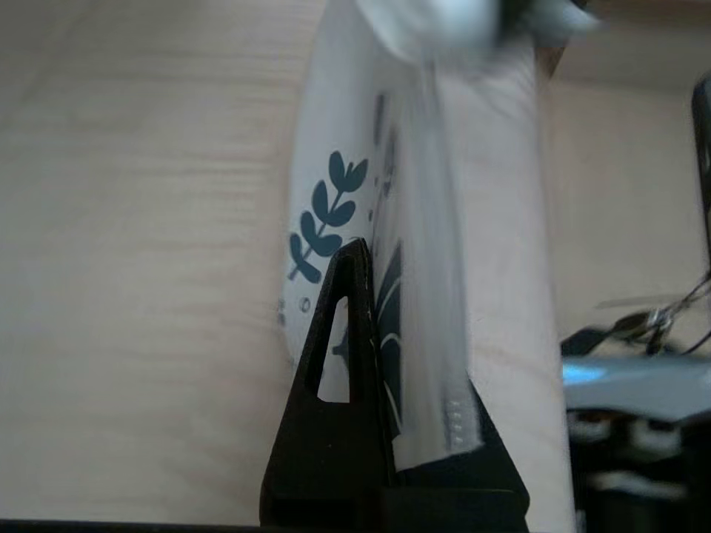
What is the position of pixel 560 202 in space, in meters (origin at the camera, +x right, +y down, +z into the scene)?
(0.510, -0.160, 1.234)

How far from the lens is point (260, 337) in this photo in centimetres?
17.3

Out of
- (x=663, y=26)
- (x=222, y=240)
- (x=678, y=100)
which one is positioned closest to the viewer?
(x=222, y=240)

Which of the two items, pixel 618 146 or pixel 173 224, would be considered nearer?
pixel 173 224

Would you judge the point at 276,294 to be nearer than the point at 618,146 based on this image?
Yes

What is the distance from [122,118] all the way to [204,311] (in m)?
0.12

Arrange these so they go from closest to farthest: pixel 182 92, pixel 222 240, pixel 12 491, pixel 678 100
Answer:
pixel 12 491 < pixel 222 240 < pixel 182 92 < pixel 678 100

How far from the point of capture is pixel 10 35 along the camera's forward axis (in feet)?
0.85

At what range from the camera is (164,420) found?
15.6 centimetres

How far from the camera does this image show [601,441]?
75.6 centimetres

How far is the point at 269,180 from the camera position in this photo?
21.1cm

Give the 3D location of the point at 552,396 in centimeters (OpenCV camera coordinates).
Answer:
(7.1, 4.7, 17.6)

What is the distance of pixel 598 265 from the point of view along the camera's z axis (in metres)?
1.15

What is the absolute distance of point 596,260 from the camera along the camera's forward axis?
1.15 metres

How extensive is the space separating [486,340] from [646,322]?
42.8cm

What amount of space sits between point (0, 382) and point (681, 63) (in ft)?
5.55

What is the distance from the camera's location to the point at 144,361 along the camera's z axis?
0.545 ft

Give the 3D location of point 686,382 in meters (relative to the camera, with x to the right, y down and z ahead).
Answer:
(0.470, 0.166, 0.705)

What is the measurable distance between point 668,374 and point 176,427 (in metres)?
0.76

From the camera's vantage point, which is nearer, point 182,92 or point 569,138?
point 182,92

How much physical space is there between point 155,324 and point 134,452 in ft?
0.15

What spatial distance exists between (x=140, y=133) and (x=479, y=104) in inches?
6.51

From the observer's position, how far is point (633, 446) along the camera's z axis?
2.419ft
